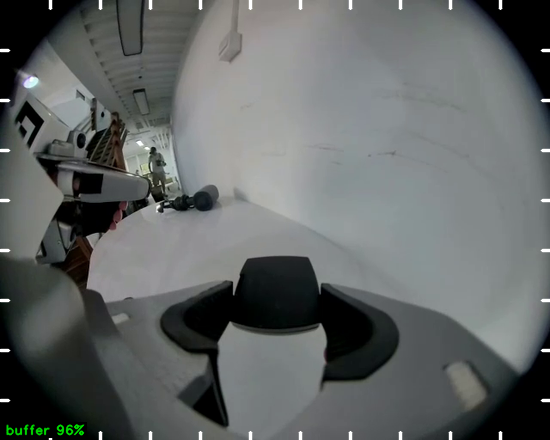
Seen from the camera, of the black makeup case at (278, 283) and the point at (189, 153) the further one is the point at (189, 153).
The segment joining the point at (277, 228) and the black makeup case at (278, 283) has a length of 20.6 cm.
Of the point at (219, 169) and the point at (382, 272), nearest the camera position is the point at (382, 272).
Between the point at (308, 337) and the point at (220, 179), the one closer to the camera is the point at (308, 337).
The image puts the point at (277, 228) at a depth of 31.0 cm.
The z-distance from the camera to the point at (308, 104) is 19.4 cm.
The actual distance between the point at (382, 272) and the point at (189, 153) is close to 164.8 cm.
